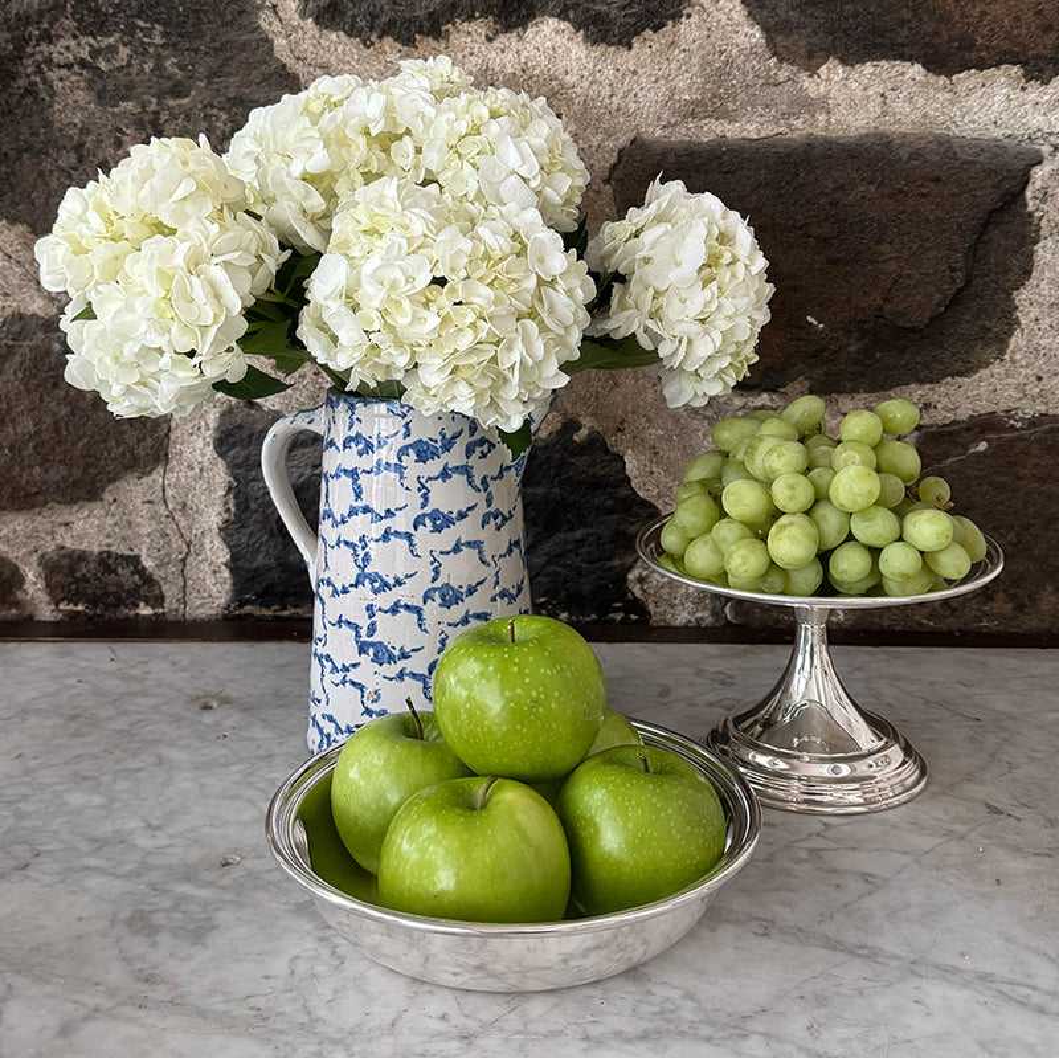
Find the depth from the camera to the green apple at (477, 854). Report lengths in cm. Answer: 77.9 cm, roughly.
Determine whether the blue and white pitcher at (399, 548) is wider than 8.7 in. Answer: Nope
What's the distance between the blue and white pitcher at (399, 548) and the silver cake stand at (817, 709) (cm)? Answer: Best guess: 23.9 cm.
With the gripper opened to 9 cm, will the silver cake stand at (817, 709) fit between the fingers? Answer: Nope
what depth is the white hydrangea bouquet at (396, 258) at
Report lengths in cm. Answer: Estimated at 83.9 cm.
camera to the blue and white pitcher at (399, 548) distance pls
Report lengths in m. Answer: Depth: 0.950 m.
